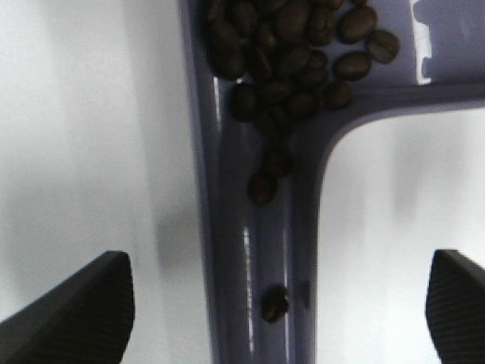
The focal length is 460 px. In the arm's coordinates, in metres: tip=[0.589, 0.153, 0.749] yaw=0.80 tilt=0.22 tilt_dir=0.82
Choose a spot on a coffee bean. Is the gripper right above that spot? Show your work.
Coffee bean: at (292, 34)
Where the gripper would land: (256, 223)
Error right in the image ~ 0.011 m
Error up in the image ~ 0.060 m
Image right, in the arm's axes = (cos(yaw), sin(yaw)) = (cos(0.80), sin(0.80)) = (0.697, 0.717)
Image up, in the arm's axes = (-sin(yaw), cos(yaw)) = (-0.717, 0.697)
Move = error right * image right + error up * image up = 0.011 * (0.697, 0.717) + 0.060 * (-0.717, 0.697) = (-0.035, 0.050) m
New position = tip + move = (0.589, 0.153) + (-0.035, 0.050) = (0.554, 0.203) m
Distance to move = sqrt((-0.035)**2 + 0.050**2) = 0.061 m
Lined up (within 0.02 m)? 0.061 >= 0.02, so no
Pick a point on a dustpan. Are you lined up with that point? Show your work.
Dustpan: at (264, 146)
Where the gripper would land: (256, 223)
Error right in the image ~ 0.003 m
Error up in the image ~ 0.025 m
Image right, in the arm's axes = (cos(yaw), sin(yaw)) = (cos(0.80), sin(0.80)) = (0.697, 0.717)
Image up, in the arm's axes = (-sin(yaw), cos(yaw)) = (-0.717, 0.697)
Move = error right * image right + error up * image up = 0.003 * (0.697, 0.717) + 0.025 * (-0.717, 0.697) = (-0.016, 0.020) m
New position = tip + move = (0.589, 0.153) + (-0.016, 0.020) = (0.573, 0.173) m
Distance to move = sqrt((-0.016)**2 + 0.020**2) = 0.026 m
Lined up (within 0.02 m)? 0.026 >= 0.02, so no
